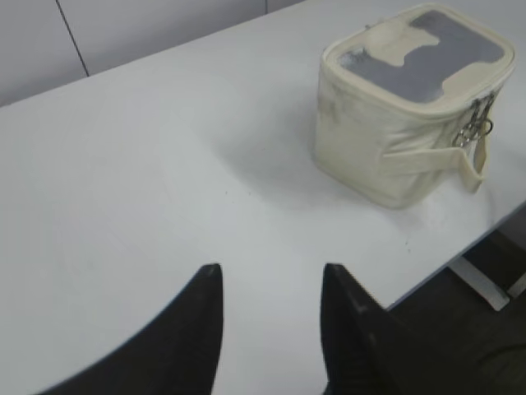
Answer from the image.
Forward gap along the tool axis between gripper tips and the bag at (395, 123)?
about 262 mm
The gripper needs to line up with the bag; what side-to-side move does that take?
116 mm to the right
